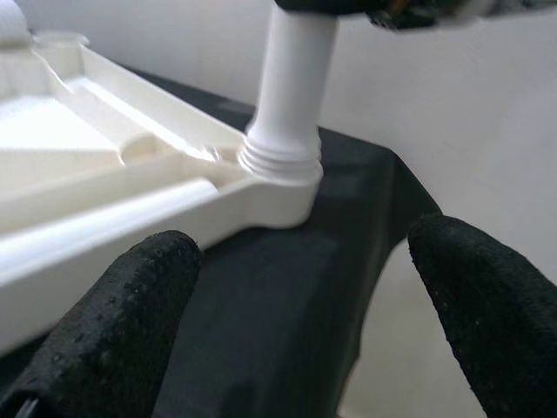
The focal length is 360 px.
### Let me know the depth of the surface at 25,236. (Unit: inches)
6.6 inches

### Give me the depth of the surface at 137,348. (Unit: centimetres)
6.4 centimetres

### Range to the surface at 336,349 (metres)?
0.201 metres

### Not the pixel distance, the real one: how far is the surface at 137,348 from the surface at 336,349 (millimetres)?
159 millimetres

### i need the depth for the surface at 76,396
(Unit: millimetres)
51 millimetres

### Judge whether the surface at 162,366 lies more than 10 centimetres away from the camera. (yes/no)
No

